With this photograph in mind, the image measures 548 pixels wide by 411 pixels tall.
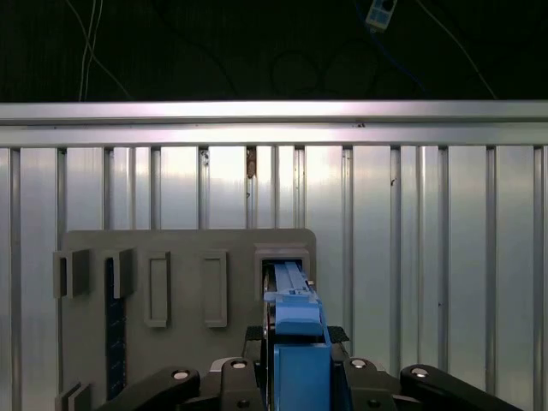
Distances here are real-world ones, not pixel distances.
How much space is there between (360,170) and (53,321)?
0.287 metres

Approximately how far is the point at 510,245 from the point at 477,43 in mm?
1099

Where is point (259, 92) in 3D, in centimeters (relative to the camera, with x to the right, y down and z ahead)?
(-4.2, -38.2, 110.5)

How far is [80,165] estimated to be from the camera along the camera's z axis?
0.932ft

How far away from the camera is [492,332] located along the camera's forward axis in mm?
283

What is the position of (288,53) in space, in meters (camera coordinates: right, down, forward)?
(0.056, -0.508, 1.103)

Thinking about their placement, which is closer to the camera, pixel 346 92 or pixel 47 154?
pixel 47 154

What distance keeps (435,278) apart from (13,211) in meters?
0.361

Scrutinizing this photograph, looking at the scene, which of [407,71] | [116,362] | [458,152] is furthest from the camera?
[407,71]

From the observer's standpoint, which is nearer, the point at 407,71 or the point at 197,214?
the point at 197,214

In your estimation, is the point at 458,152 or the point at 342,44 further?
the point at 342,44

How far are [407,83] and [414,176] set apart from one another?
956 mm

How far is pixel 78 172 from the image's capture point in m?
0.284

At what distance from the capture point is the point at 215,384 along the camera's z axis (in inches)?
4.23

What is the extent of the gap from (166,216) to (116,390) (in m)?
0.139

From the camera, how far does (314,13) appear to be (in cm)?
110.0

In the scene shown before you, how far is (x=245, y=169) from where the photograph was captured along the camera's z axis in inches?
11.16

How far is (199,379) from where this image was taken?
10.8 centimetres

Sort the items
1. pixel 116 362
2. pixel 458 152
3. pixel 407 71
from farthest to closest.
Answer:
1. pixel 407 71
2. pixel 458 152
3. pixel 116 362

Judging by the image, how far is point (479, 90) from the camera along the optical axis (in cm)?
109.6

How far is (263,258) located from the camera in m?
0.240

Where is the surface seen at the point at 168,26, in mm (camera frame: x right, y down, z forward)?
(-343, -603, 1114)

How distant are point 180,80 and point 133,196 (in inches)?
37.09
